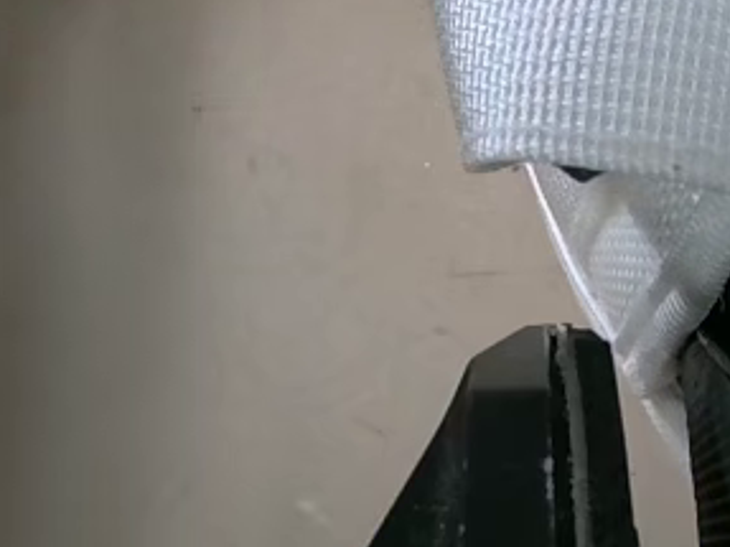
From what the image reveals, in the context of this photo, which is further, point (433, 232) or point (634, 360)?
point (433, 232)

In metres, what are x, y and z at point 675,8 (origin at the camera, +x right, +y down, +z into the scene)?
(0.023, -0.020, 0.072)

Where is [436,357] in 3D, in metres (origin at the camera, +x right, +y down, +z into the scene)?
(0.010, 0.012, 0.142)

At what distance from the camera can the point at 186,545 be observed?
0.144 m

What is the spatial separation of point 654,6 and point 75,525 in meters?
0.119

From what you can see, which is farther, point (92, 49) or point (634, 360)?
point (92, 49)

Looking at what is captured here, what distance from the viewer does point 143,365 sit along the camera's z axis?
0.554 feet

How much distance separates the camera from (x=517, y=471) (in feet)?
0.218

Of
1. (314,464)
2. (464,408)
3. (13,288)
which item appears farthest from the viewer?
(13,288)

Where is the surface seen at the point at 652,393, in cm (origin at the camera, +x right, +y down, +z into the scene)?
(2.8, 1.2, 9.5)

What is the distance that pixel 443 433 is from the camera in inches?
2.87

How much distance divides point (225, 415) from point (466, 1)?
0.090 m

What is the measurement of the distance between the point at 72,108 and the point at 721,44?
0.580 feet

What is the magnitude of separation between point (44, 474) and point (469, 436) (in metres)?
0.112

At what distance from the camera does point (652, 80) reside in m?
0.072

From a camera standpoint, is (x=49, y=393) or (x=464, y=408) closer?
(x=464, y=408)

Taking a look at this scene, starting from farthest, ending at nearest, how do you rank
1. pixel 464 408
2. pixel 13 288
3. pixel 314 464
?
pixel 13 288 → pixel 314 464 → pixel 464 408

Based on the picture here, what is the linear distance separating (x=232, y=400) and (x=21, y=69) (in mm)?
124

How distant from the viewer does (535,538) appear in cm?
6.2

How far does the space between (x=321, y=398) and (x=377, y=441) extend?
1.3cm

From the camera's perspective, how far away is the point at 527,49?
76 mm

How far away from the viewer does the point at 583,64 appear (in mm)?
74

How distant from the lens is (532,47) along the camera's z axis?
75 mm
